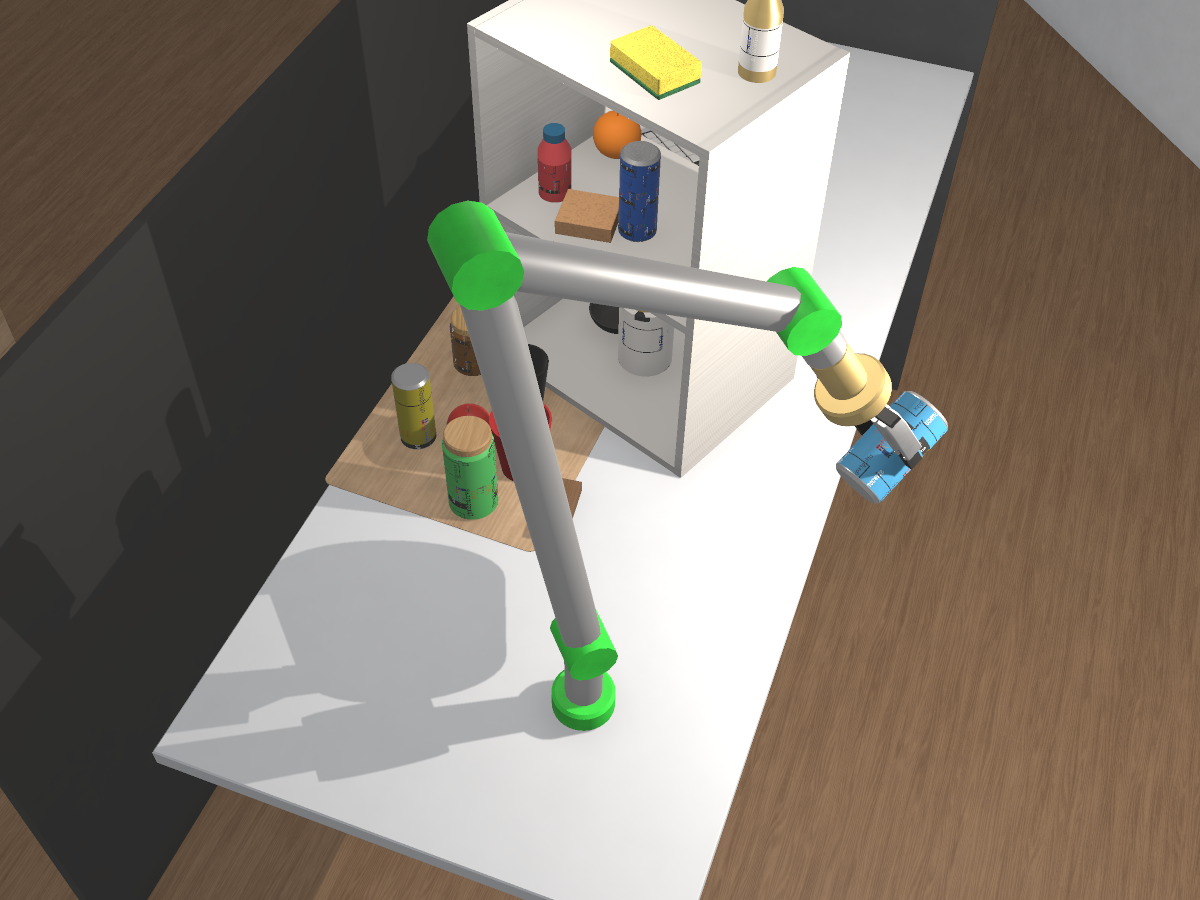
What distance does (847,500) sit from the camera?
306.2 cm

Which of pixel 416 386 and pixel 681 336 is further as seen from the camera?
pixel 681 336

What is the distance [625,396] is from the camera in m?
2.014

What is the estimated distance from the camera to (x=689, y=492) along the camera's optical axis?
191.1cm

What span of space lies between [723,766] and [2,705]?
1002mm

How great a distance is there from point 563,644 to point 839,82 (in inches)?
30.20

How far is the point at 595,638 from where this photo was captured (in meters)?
1.540

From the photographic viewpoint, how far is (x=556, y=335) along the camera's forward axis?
209.9cm

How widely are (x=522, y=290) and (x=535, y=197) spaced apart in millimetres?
807

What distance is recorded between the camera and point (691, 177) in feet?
6.290

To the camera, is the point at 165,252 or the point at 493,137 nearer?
the point at 493,137

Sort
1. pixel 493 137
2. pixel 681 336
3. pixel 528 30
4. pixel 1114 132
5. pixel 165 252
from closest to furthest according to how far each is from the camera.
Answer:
pixel 528 30 < pixel 493 137 < pixel 165 252 < pixel 681 336 < pixel 1114 132

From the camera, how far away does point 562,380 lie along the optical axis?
80.11 inches

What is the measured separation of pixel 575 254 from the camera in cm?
112.2

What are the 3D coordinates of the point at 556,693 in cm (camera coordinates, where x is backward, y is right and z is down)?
(-165.2, -5.4, 30.1)

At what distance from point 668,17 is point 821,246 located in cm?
68.6

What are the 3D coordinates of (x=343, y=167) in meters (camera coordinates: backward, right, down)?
(-2.372, -0.456, -0.502)
